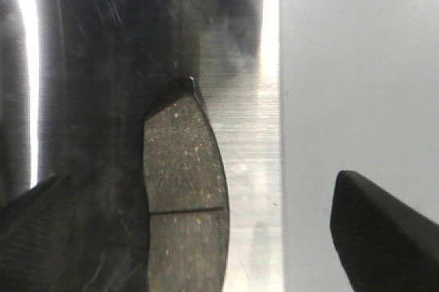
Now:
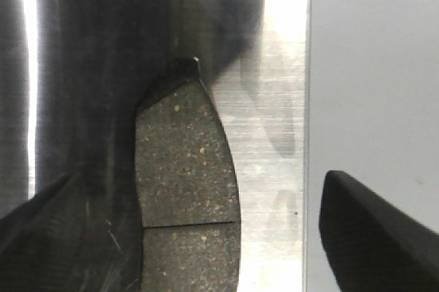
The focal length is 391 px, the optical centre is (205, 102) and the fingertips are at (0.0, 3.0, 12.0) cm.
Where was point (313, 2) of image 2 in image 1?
[283, 33]
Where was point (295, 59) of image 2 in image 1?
[270, 78]
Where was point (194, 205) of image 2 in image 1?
[190, 194]
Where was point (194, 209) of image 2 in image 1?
[191, 197]
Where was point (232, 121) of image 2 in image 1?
[221, 127]
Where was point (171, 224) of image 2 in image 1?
[172, 209]
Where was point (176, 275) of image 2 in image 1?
[177, 254]
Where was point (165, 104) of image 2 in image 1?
[167, 112]
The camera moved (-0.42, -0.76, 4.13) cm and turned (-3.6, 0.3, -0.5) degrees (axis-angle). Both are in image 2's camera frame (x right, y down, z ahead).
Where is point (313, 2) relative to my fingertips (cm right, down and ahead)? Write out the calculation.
Match in image 1: (283, 33)
Lens distortion: small
Corrected for the turn = (283, 33) rotated by (3.6, -0.3, 0.5) degrees = (283, 8)
Shift in x = 283 - 313 = -30 px
Pixels from centre = 283 - 205 = 78 px
Depth = (focal length * move right - pixels from centre * move ahead) / shift = (391 * (-0.42) - 78 * 4.13) / (-30) = (-164.22 - 322.14) / (-30) = -486.36 / (-30) = 16.2 cm
Right of the camera = (x - centre x) * depth / focal length = (313 - 205) * 16.2 / 391 = 4.5 cm
Down from the camera = (y - centre y) * depth / focal length = (2 - 102) * 16.2 / 391 = -4.1 cm
Offset = (right, down, depth) - fingertips = (4.5, -4.1, 16.2) - (0.0, 3.0, 12.0) = (4.5, -7.1, 4.2) cm
Between the fingers? no
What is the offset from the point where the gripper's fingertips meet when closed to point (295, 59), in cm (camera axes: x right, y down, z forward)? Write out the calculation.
Match in image 1: (270, 78)
Lens distortion: small
Corrected for the turn = (270, 78) rotated by (3.6, -0.3, 0.5) degrees = (269, 54)
Shift in x = 269 - 295 = -26 px
Pixels from centre = 269 - 205 = 64 px
Depth = (focal length * move right - pixels from centre * move ahead) / shift = (391 * (-0.42) - 64 * 4.13) / (-26) = (-164.22 - 264.32) / (-26) = -428.54 / (-26) = 16.5 cm
Right of the camera = (x - centre x) * depth / focal length = (295 - 205) * 16.5 / 391 = 3.8 cm
Down from the camera = (y - centre y) * depth / focal length = (59 - 102) * 16.5 / 391 = -1.8 cm
Offset = (right, down, depth) - fingertips = (3.8, -1.8, 16.5) - (0.0, 3.0, 12.0) = (3.8, -4.8, 4.5) cm
Between the fingers? no
